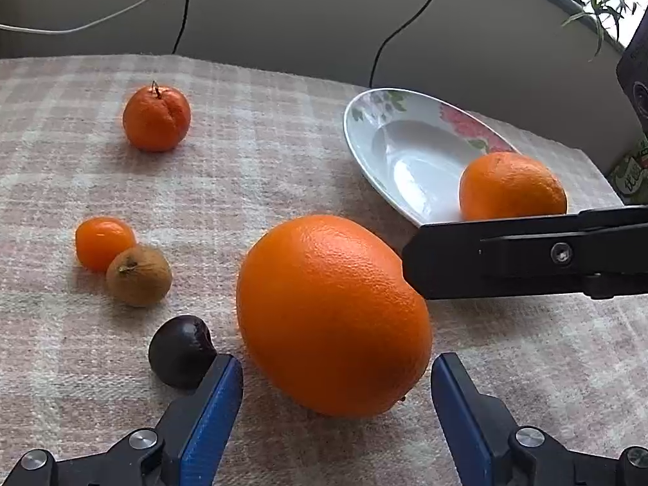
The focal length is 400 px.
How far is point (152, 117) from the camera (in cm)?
19.2
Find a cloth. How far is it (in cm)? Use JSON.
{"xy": [26, 154], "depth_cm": 17.4}
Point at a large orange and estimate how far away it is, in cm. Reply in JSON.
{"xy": [334, 315], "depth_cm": 11.3}
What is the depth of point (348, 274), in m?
0.118
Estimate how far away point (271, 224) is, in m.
0.208
